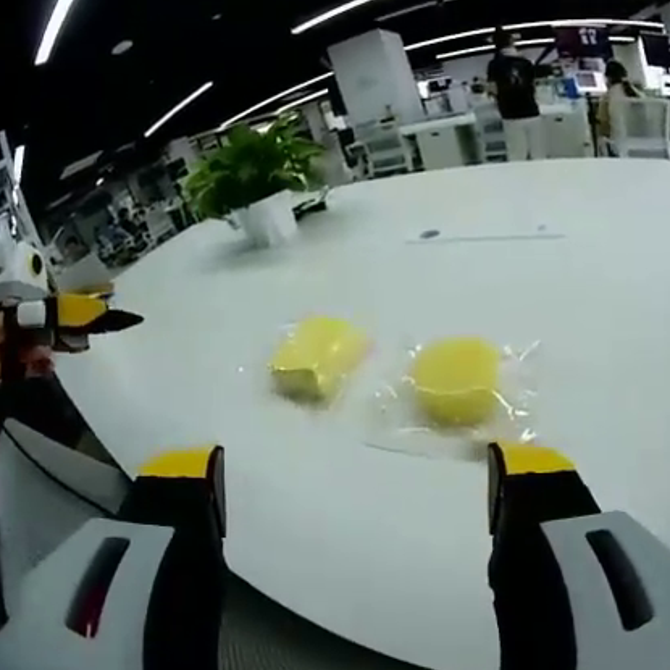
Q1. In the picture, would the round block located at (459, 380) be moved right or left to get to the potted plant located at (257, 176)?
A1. Left

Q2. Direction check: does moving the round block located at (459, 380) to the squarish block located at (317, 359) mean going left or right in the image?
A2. Left

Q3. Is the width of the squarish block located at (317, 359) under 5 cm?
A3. No

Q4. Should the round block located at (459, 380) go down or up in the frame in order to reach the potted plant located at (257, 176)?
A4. Up

